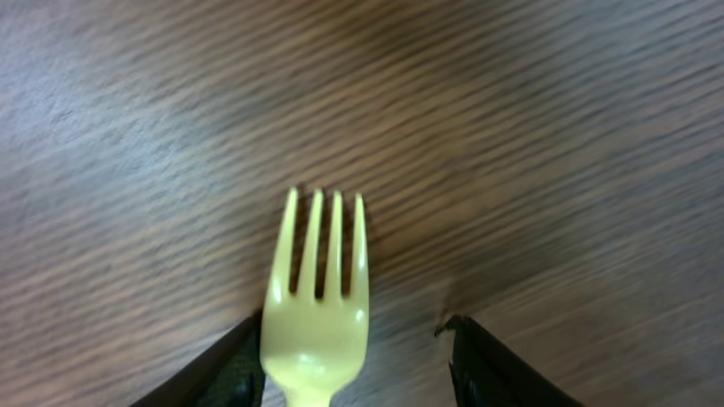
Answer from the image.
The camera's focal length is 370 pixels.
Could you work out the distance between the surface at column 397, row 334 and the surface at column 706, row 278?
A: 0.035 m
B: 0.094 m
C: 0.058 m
B
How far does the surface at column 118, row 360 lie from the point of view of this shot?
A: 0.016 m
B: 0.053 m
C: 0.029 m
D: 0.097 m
D
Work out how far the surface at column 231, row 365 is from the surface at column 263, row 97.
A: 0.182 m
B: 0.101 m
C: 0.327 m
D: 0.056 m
D
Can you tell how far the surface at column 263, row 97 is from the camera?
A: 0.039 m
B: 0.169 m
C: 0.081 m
C
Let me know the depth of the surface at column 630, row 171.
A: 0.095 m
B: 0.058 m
A
